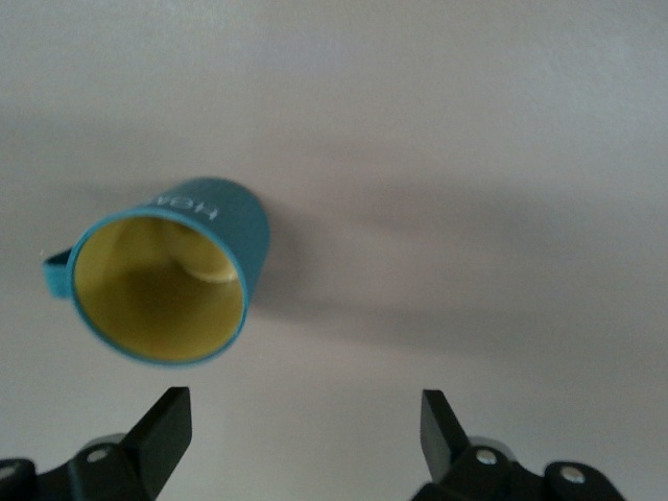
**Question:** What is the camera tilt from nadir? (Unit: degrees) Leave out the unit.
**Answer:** 20

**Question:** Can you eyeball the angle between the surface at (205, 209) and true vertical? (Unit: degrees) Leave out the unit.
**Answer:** 5

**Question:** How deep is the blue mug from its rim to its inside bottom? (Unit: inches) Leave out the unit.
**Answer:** 3.4

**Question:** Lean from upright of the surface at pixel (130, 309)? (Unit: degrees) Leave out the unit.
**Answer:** 12

